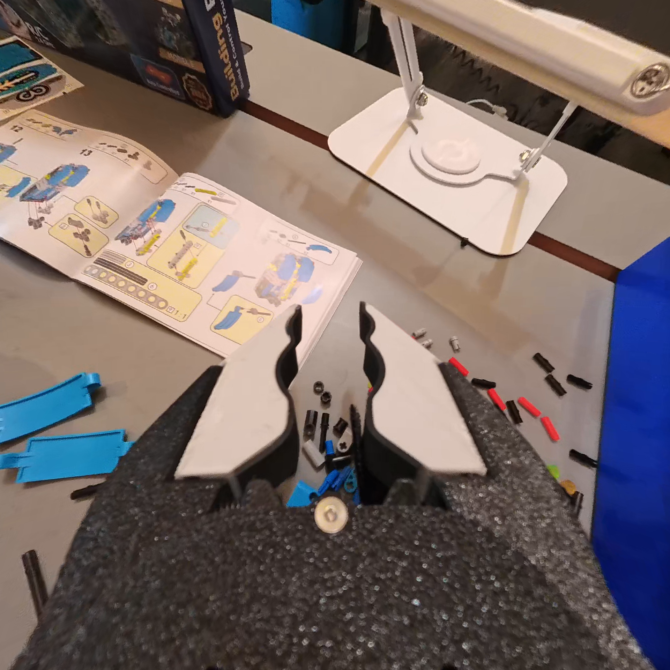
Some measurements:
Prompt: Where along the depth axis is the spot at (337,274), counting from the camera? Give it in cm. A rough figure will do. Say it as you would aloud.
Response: twenty-three centimetres

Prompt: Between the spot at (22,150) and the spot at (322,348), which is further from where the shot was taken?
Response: the spot at (22,150)

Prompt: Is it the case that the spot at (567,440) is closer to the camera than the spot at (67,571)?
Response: nope

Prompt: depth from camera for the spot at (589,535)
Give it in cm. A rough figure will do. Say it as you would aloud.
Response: seventeen centimetres

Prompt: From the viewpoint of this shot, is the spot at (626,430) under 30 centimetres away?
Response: yep

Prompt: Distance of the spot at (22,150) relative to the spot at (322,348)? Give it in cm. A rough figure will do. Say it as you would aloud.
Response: thirty-two centimetres

